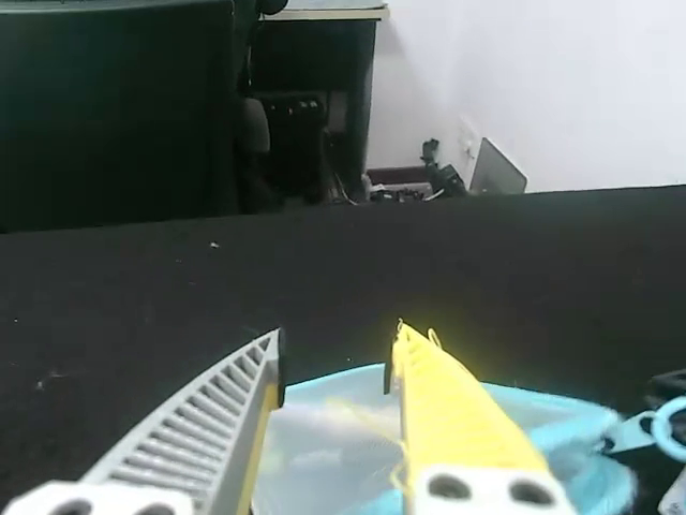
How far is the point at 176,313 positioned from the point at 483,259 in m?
0.30

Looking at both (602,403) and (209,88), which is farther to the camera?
(209,88)

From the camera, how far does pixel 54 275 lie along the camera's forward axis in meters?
0.46

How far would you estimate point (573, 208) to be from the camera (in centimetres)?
55.8

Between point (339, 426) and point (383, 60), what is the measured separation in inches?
55.87

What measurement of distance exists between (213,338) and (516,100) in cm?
117.5

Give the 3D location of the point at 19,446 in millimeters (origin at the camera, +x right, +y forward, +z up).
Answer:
(-208, 325, -131)

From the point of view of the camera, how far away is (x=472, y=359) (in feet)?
1.27

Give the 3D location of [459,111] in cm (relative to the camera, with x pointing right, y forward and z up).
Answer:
(43.0, 163.7, 46.8)

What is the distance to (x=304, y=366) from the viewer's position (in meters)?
0.38

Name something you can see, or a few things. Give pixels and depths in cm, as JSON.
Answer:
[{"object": "pouch", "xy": [323, 456], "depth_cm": 32.0}]

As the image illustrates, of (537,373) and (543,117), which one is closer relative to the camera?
(537,373)

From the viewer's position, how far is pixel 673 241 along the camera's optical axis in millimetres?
506

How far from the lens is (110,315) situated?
1.384 feet

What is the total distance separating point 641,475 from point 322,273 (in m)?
0.29

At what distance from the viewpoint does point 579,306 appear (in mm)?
433

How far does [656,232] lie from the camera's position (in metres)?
0.52

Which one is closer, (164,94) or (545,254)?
(545,254)
